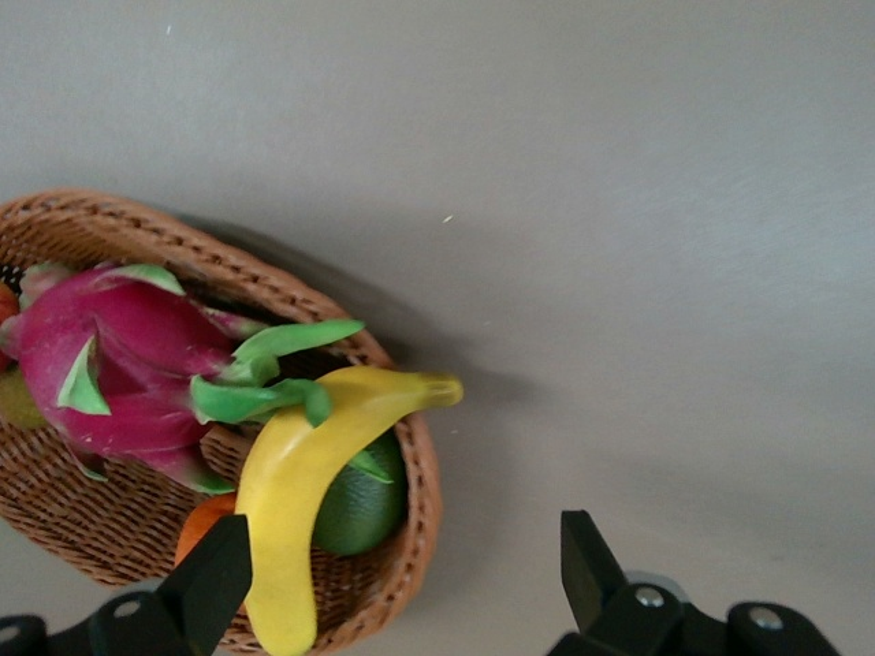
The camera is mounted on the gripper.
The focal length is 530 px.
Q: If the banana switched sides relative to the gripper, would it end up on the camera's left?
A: No.
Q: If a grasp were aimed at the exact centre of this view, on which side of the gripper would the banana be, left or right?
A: Left.
